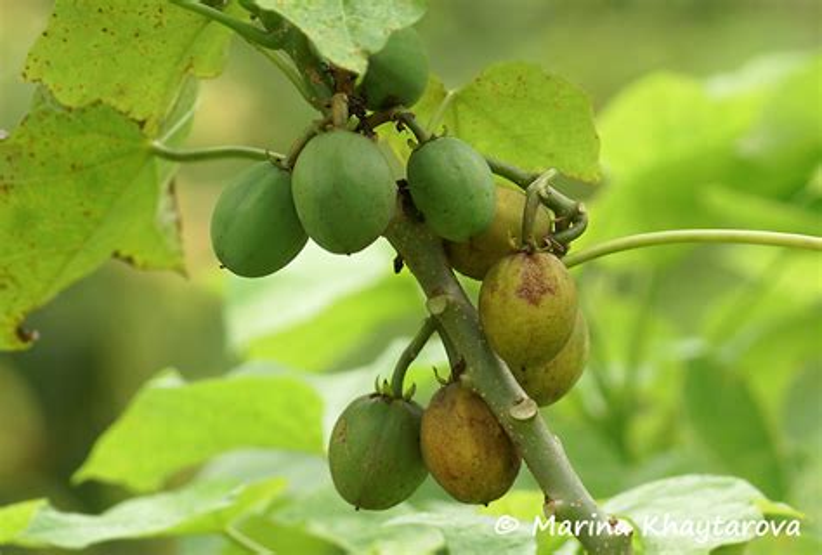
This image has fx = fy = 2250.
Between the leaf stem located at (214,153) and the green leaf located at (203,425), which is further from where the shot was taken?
The farther one is the green leaf.
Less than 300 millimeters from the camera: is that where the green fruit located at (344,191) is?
No
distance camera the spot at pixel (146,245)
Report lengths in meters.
Depth: 0.642 meters.
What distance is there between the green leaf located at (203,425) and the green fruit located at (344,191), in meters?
Approximately 0.258 meters.
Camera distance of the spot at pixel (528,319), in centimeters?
I'd say 50.0 centimeters.
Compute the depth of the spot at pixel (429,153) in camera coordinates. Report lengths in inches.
Around 20.1 inches.
